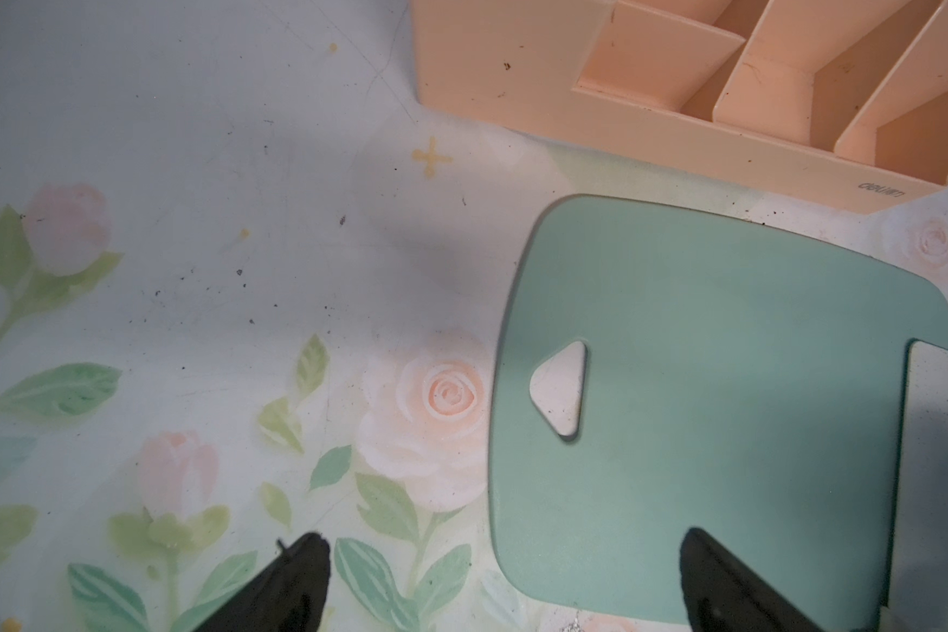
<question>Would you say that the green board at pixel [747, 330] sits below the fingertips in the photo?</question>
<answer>Nope.</answer>
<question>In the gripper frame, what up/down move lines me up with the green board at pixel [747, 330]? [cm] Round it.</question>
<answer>Go 3 cm down.</answer>
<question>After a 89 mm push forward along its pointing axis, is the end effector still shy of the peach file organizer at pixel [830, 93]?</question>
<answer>yep</answer>
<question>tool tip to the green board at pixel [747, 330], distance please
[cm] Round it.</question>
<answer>23 cm away.</answer>
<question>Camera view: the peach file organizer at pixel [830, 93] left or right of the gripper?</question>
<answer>right</answer>
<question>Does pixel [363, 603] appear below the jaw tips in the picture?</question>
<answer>Yep.</answer>
